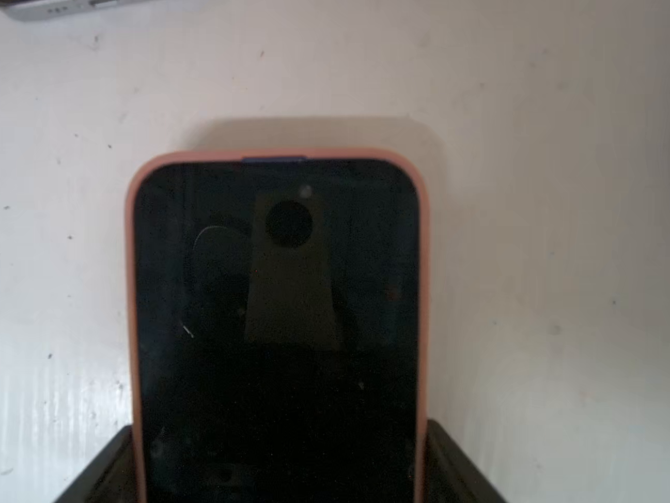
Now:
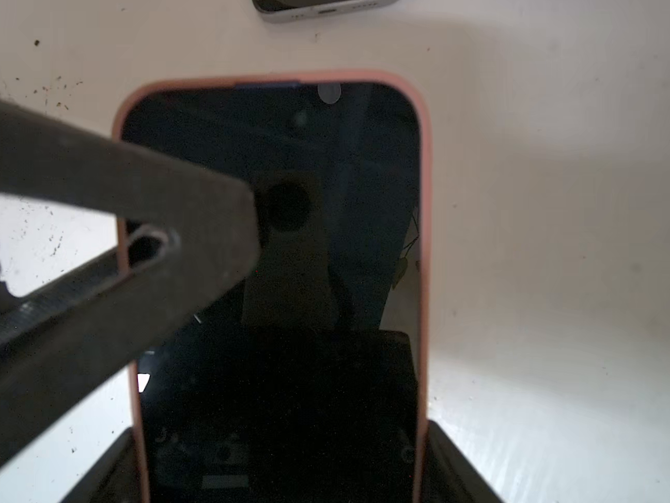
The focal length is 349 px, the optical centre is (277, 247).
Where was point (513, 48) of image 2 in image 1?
[374, 46]
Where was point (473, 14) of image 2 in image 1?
[316, 0]
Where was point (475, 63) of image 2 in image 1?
[328, 71]
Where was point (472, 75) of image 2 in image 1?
[326, 87]
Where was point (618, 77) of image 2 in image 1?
[507, 81]
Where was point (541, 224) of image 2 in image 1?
[440, 286]
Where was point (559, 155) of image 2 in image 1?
[450, 191]
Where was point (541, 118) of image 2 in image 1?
[421, 142]
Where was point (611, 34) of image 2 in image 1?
[492, 22]
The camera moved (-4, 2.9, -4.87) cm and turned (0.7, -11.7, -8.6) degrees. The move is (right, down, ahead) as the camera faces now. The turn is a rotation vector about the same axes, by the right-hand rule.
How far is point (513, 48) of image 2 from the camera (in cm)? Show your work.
Same point in image 1: (374, 46)
Lens distortion: small, but non-square pixels can throw off triangulation
Estimated depth ≈ 13.9 cm
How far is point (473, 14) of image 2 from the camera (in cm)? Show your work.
Same point in image 1: (316, 0)
Lens distortion: small, but non-square pixels can throw off triangulation
Estimated depth ≈ 14.3 cm
